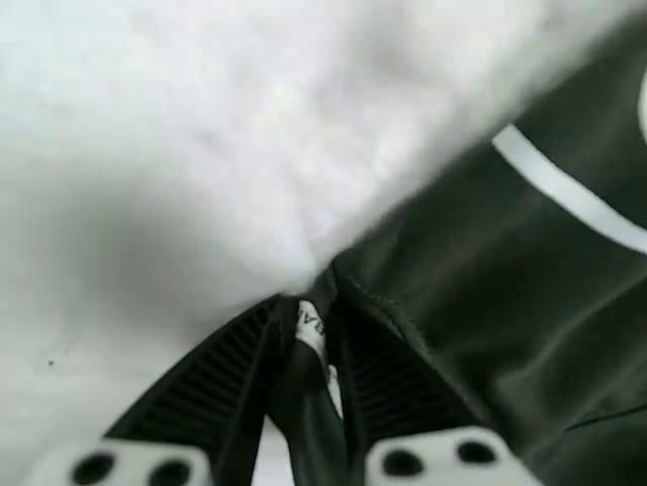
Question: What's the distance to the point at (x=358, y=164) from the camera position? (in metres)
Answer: 0.130 metres

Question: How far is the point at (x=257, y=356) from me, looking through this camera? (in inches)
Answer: 4.1 inches

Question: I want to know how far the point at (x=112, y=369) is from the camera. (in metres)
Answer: 0.139 metres

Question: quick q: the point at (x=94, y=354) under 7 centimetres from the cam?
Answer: No

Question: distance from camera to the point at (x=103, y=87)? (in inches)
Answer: 3.9 inches

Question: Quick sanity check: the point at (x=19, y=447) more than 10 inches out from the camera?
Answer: No

